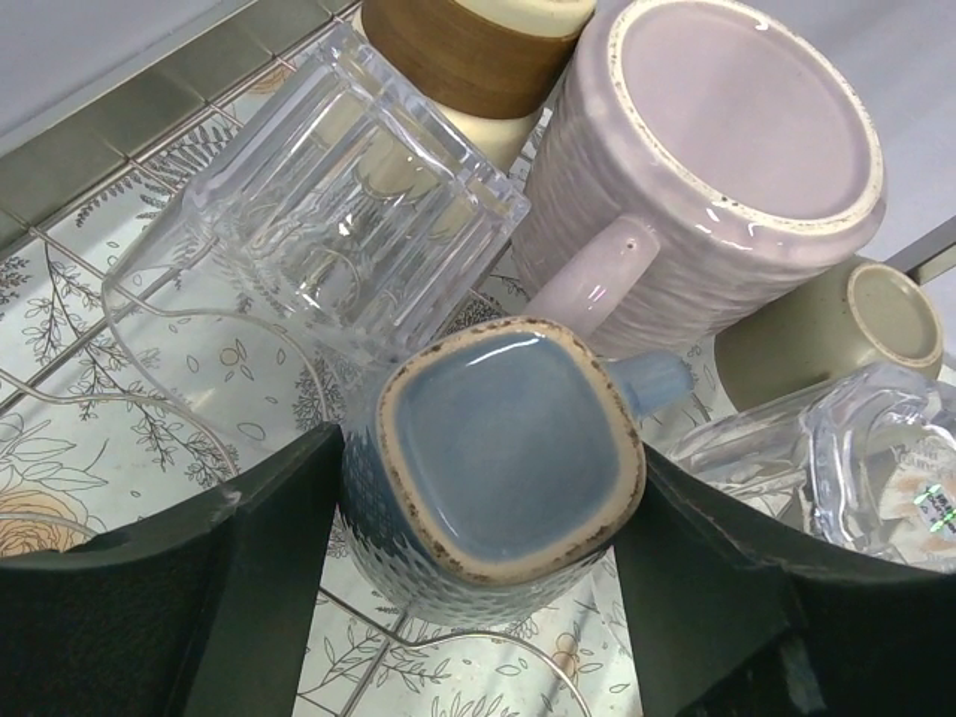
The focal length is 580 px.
If some code reports x(the lilac mug at (705, 178)) > x(the light blue mug at (493, 471)) for this photo, which way across the image, right or left, does its x-axis run?
right
To drag the lilac mug at (705, 178) toward the centre of the photo, which way should it be pulled, left or right?
left
If a torch held at the camera lights two identical objects, which ends up lit more weakly, the light blue mug at (493, 471) or the lilac mug at (705, 178)?
the lilac mug
If the lilac mug at (705, 178) and the light blue mug at (493, 471) were towed in a line straight toward the camera, would the lilac mug at (705, 178) be in front?
no
